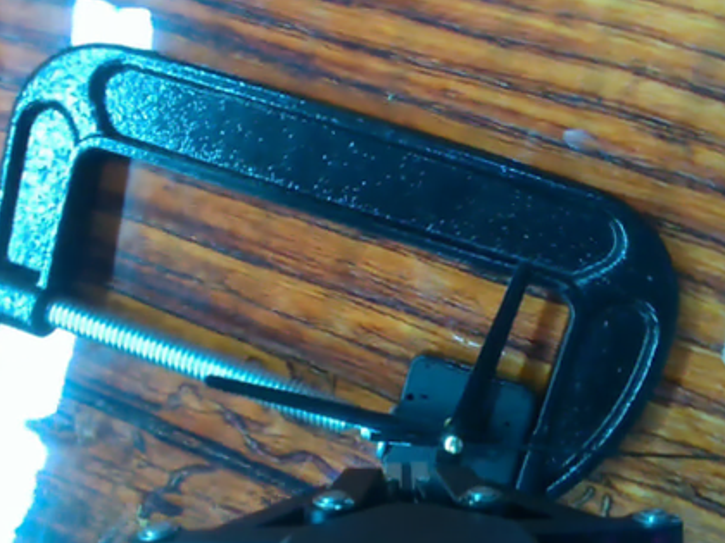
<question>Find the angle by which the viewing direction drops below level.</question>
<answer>73 deg</answer>
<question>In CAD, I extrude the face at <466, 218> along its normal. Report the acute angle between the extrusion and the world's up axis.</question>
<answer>3 deg</answer>
